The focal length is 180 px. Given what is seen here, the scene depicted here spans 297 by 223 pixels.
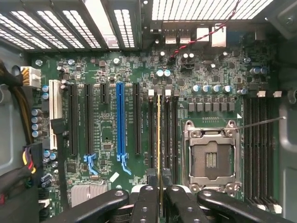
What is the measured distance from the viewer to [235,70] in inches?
9.42

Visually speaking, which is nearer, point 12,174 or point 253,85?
point 12,174

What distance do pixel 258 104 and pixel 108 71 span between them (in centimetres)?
20.1

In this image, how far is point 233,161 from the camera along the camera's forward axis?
0.780 ft

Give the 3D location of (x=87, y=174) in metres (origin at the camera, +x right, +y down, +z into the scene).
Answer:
(-0.079, 0.079, 0.238)

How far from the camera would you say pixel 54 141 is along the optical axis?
0.730 feet

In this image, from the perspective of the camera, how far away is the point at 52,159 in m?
0.229

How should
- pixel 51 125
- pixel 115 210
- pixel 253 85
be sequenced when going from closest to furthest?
pixel 115 210 < pixel 51 125 < pixel 253 85

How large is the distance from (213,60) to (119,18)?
0.139 meters

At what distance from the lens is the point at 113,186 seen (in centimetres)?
23.8

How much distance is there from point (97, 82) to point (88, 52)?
0.041 m

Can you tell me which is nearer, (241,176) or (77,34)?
(77,34)

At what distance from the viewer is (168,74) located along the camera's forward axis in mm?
230

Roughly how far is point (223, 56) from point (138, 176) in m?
0.189

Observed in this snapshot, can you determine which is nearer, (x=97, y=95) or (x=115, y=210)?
(x=115, y=210)

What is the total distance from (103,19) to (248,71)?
0.629 ft

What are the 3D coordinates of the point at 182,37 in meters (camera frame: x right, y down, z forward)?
(0.042, -0.093, 0.222)

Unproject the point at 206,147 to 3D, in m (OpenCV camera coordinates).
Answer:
(0.076, 0.044, 0.236)

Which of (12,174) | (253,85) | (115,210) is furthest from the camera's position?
(253,85)

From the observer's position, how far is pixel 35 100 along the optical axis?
0.236 m

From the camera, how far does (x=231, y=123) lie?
0.239 meters

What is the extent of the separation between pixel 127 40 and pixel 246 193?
0.797 feet

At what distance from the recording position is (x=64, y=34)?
182 millimetres
